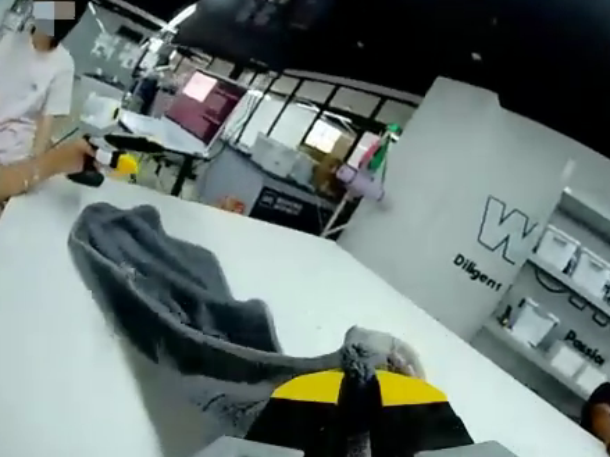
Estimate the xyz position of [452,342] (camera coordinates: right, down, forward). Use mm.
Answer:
(467, 373, 814)

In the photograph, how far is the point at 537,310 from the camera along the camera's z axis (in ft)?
5.080

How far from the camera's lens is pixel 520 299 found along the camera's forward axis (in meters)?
1.979

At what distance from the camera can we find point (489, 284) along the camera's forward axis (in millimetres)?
2221

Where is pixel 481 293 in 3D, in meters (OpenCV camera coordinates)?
(1.569, 0.592, 2.253)

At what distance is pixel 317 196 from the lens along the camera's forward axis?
9.370 ft

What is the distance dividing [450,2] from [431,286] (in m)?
2.616

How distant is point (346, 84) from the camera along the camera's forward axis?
181.33 inches

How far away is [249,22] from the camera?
2.513 ft

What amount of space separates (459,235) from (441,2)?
2173 millimetres

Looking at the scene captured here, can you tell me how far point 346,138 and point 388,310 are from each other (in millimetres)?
4022

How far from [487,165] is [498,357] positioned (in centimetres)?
182.0

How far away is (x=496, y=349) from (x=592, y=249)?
126.3 cm

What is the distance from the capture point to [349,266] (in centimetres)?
107.7

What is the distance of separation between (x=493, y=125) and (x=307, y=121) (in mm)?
3414

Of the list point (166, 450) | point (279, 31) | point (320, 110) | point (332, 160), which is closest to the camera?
point (166, 450)

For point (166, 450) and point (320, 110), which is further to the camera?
point (320, 110)

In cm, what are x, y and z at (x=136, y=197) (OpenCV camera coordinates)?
(-42.0, -7.6, 64.0)

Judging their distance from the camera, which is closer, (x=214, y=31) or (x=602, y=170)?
(x=214, y=31)

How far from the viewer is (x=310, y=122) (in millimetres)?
5063

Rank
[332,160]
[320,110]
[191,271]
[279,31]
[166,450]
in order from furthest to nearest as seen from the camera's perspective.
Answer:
1. [320,110]
2. [332,160]
3. [279,31]
4. [191,271]
5. [166,450]

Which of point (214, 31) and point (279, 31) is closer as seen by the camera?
point (279, 31)

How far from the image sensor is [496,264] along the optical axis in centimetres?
221.4
